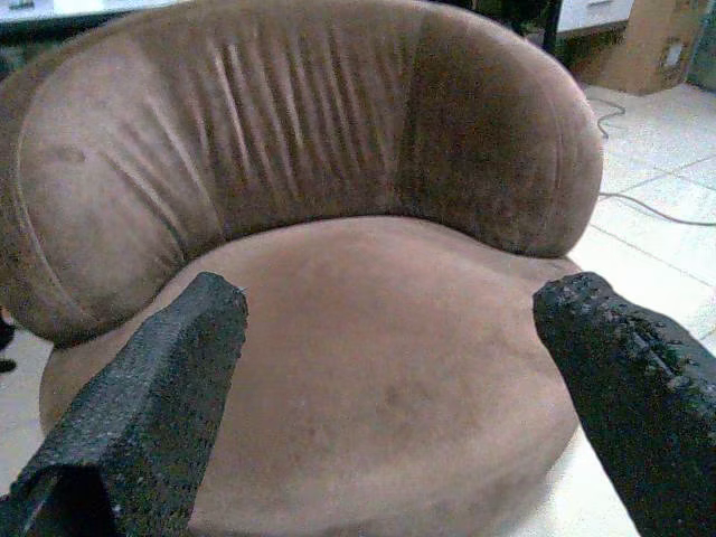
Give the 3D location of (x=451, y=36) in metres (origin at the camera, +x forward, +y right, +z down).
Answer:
(0.714, 0.150, -0.367)

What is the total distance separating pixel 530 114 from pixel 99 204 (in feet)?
1.978

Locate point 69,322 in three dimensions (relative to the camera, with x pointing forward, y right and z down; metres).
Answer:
(0.585, -0.376, 0.075)

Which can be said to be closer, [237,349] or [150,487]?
[150,487]

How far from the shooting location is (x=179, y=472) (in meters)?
0.069

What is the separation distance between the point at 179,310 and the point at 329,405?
0.422 m

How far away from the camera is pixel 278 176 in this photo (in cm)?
77.1

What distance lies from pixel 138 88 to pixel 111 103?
0.166 feet

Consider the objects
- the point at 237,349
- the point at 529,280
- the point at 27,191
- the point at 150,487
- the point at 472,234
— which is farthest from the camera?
the point at 472,234

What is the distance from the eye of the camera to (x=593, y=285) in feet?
0.291

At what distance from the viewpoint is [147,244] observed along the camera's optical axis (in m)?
0.661

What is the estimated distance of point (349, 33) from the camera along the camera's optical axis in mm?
744

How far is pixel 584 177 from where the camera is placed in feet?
2.053

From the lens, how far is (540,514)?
0.774 m

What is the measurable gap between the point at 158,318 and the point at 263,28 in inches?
30.51

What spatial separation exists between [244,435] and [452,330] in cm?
26.6

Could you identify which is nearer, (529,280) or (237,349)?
(237,349)

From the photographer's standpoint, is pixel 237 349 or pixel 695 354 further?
pixel 237 349

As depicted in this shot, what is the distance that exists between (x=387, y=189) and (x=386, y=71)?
0.199 metres

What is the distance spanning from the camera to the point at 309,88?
749 mm

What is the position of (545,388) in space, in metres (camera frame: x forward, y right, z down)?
(0.508, 0.213, 0.140)

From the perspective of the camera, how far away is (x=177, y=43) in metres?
0.699

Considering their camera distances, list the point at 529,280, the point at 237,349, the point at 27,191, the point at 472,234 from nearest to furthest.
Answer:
the point at 237,349, the point at 27,191, the point at 529,280, the point at 472,234
